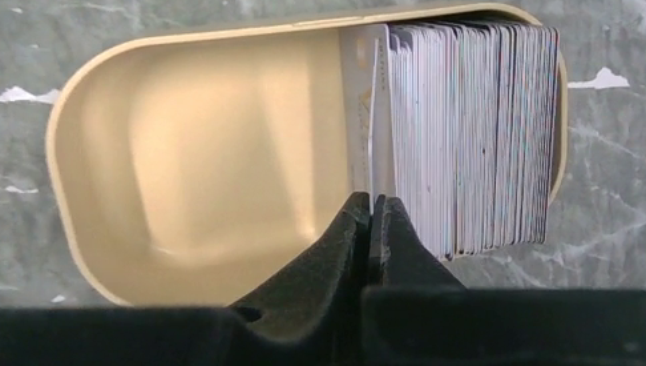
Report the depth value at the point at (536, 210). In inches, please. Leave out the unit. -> 8.7
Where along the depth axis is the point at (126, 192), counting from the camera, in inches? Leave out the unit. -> 9.5
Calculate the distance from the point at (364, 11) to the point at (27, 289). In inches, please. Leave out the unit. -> 7.0
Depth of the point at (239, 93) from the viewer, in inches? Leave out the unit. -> 9.3
